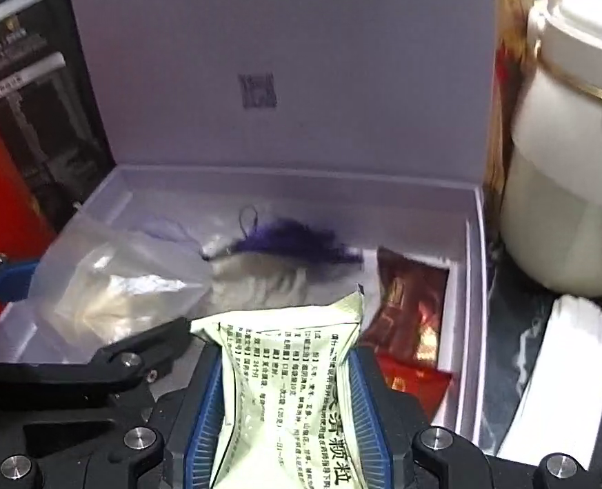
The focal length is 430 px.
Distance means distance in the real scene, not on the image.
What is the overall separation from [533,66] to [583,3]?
0.041 meters

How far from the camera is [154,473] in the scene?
6.8 cm

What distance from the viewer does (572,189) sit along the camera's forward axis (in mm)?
158

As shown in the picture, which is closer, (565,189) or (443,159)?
(565,189)

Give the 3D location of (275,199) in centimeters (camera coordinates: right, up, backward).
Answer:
(-1.4, 2.5, -23.6)

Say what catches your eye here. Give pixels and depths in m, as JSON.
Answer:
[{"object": "cream lidded jar", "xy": [592, 160], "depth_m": 0.144}, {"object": "pale green sachet", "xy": [292, 414], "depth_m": 0.103}, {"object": "bright red wrapper", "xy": [418, 381], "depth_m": 0.162}]

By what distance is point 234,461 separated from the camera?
90mm

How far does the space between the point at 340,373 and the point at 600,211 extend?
13.8 cm

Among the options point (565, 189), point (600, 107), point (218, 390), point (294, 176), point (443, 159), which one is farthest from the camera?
point (294, 176)

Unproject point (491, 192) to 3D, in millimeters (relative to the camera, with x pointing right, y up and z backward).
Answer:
(102, 28, -211)

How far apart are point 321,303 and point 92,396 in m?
0.136

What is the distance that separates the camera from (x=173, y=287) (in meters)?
0.154

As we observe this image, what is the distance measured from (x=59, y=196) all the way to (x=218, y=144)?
0.140 metres

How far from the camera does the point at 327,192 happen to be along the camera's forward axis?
22.2cm

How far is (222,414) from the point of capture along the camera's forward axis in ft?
0.318

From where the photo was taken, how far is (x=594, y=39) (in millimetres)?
120

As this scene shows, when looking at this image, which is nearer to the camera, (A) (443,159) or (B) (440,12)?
(B) (440,12)

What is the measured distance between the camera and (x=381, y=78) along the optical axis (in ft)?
0.578
